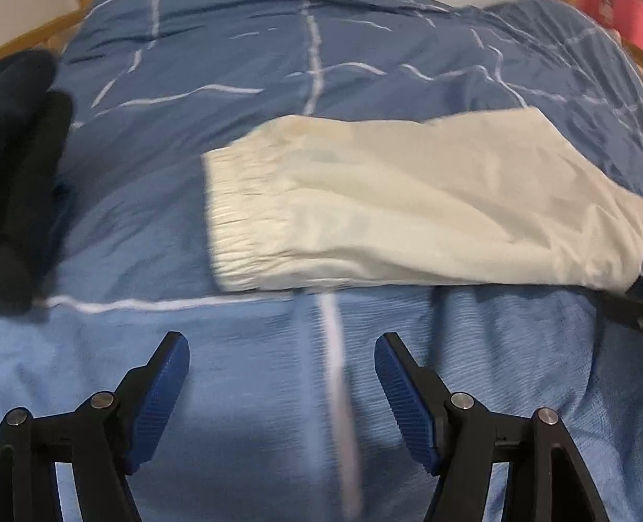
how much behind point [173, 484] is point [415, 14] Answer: 21.1 inches
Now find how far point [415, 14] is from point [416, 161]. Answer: 28.3 inches
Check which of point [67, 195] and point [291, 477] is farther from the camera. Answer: point [67, 195]
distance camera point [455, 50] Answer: 15.5 inches
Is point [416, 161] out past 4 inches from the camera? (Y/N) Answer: Y
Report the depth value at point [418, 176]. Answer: 9.0 inches
